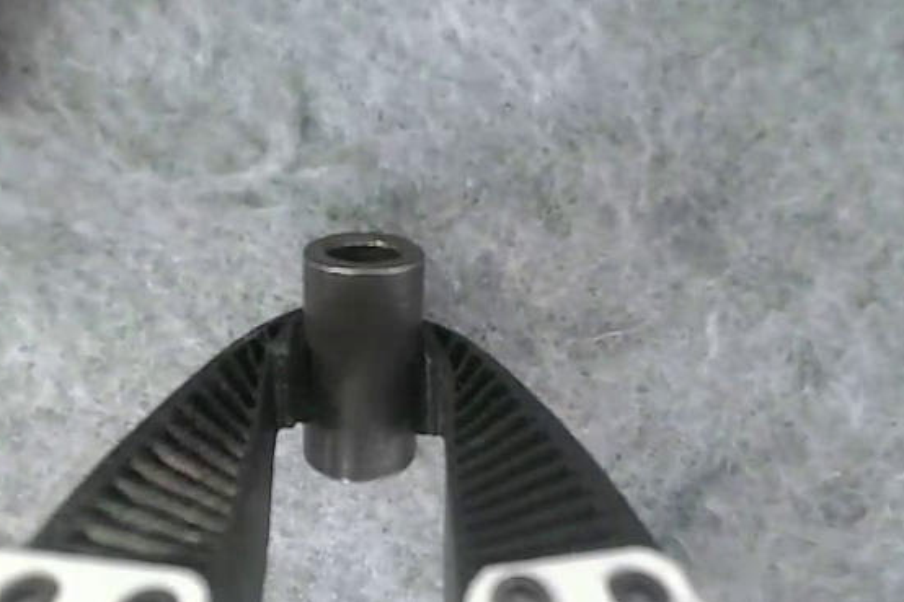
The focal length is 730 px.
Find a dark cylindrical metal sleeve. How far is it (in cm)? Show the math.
Pixel: (363, 278)
Endpoints: (363, 234), (363, 480)
Size in the image = 480 − 234 = 246 px
True size ≈ 3.9 cm
Distance = focal length × true size ÷ size in the image = 730 × 3.9 ÷ 246 = 11.6 cm
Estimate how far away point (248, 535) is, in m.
0.09
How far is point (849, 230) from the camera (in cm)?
12.9
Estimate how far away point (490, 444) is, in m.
0.10
